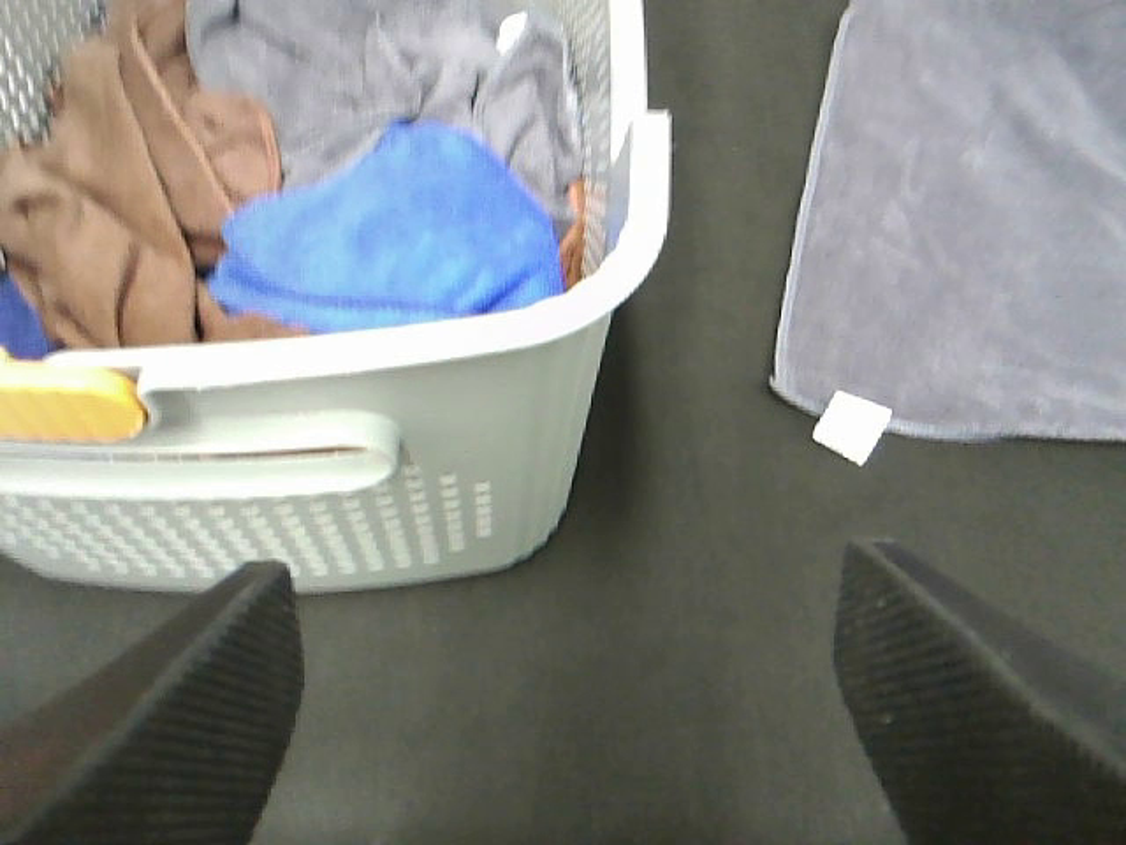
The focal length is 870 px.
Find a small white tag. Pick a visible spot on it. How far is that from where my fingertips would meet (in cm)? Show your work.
Where the fingertips would meet: at (559, 611), depth ≈ 12.1 cm
Small white tag: at (850, 426), depth ≈ 40.8 cm
Forward = object depth - fingertip depth = 40.8 - 12.1 = 28.7 cm
Right of the fingertips ≈ 13.6 cm
Down from the fingertips ≈ -1.1 cm
Distance = √(forward² + right² + down²) = √(28.7² + 13.6² + (-1.1)²) = 31.8 cm
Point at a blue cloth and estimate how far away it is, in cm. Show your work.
Pixel: (424, 233)
Edge pixels: (229, 249), (537, 204)
Size in the image = √((537 - 229)² + (249 - 204)²) = 311 px
Physical size ≈ 13.7 cm
Distance from the camera = focal length × physical size / size in the image = 870 × 13.7 / 311 = 38.3 cm
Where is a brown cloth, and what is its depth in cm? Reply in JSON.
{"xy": [115, 206], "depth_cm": 36.8}
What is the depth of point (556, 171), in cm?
41.1
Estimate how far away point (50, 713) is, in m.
0.080
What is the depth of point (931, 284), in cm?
45.6
